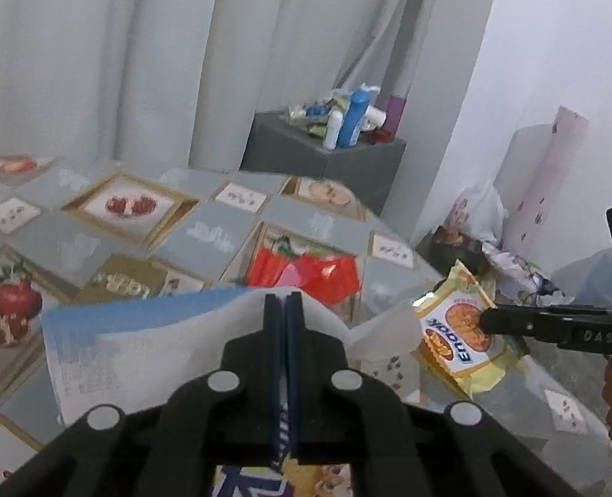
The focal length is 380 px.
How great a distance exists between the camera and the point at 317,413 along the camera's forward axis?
0.073 meters

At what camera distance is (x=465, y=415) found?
6.9 centimetres

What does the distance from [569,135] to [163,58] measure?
157.8 cm

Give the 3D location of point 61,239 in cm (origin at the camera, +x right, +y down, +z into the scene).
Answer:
(-24.2, -0.4, 32.1)

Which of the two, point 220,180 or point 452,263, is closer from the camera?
point 220,180

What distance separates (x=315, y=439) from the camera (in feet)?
0.221

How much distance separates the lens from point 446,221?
1.629 m

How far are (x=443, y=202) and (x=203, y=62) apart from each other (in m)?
1.127

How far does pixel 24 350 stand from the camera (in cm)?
21.1

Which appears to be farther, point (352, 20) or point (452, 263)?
point (452, 263)

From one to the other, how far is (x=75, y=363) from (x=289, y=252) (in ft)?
0.915

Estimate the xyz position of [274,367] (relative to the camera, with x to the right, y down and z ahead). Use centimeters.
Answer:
(-0.7, 2.8, 8.6)

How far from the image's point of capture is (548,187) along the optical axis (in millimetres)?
1414

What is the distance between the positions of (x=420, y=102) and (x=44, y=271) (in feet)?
4.821

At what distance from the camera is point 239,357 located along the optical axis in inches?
3.53

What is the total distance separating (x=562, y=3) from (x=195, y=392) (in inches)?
80.47

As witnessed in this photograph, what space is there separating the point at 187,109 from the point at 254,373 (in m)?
1.033

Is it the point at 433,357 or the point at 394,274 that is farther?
the point at 394,274

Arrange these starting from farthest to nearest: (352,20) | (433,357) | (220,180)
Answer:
(352,20) > (220,180) > (433,357)

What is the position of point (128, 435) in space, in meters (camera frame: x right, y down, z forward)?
(-0.034, 0.038, 0.063)

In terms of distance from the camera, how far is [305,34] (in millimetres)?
1106

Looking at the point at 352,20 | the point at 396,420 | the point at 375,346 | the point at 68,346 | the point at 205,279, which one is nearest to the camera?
the point at 396,420

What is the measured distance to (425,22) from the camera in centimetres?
130.1
